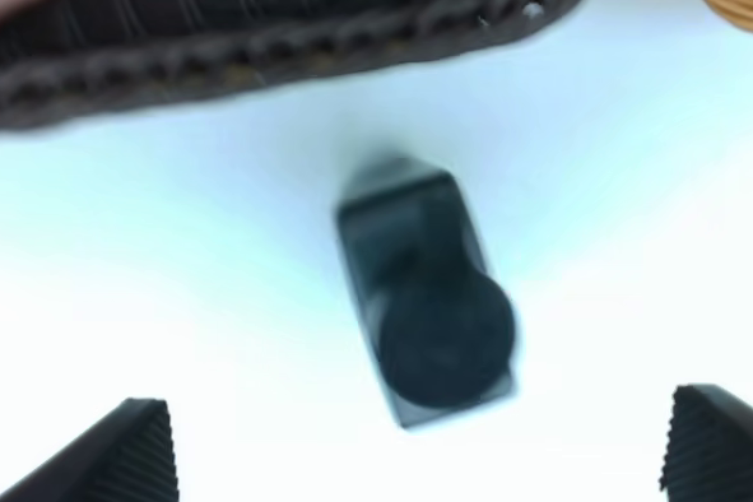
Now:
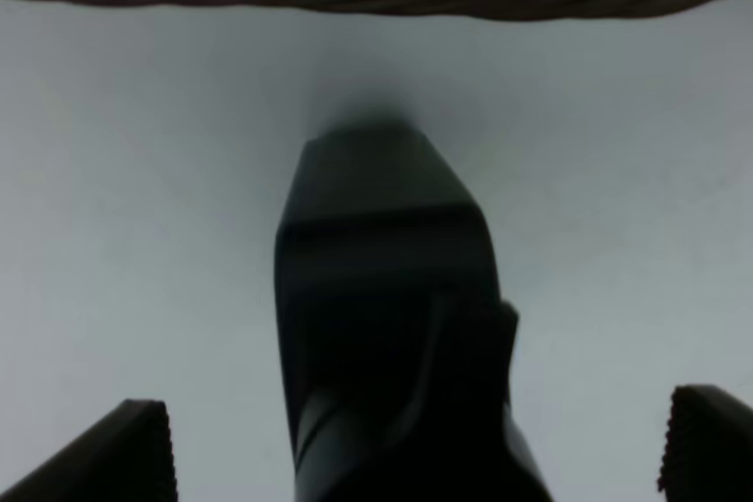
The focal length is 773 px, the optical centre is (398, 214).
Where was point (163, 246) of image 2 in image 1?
[254, 281]
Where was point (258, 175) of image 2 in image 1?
[312, 215]
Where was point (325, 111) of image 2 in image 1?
[352, 159]
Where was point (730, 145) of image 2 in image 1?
[655, 125]
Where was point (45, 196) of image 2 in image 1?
[166, 261]
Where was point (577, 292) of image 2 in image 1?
[568, 258]
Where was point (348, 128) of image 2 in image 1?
[370, 168]
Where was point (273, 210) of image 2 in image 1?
[328, 239]
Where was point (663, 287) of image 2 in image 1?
[633, 241]
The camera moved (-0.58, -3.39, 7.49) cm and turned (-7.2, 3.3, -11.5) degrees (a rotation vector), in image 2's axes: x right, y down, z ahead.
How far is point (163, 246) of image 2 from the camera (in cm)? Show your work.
In image 1: (254, 281)
Lens distortion: small
Corrected for the turn = (254, 281) rotated by (7.2, -3.3, 11.5) degrees = (207, 150)
Disparity in y = 150 - 246 = -96 px
Pixels from centre = 150 - 214 = -64 px
Depth = (focal length * move down - pixels from centre * move ahead) / disparity = (773 * (-3.39) - (-64) * 7.49) / (-96) = (-2620.47 - (-479.36)) / (-96) = -2141.11 / (-96) = 22.3 cm
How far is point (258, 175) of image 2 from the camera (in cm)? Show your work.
In image 1: (312, 215)
Lens distortion: small
Corrected for the turn = (312, 215) rotated by (7.2, -3.3, 11.5) degrees = (277, 96)
Disparity in y = 96 - 175 = -79 px
Pixels from centre = 96 - 214 = -118 px
Depth = (focal length * move down - pixels from centre * move ahead) / disparity = (773 * (-3.39) - (-118) * 7.49) / (-79) = (-2620.47 - (-883.82)) / (-79) = -1736.65 / (-79) = 22.0 cm
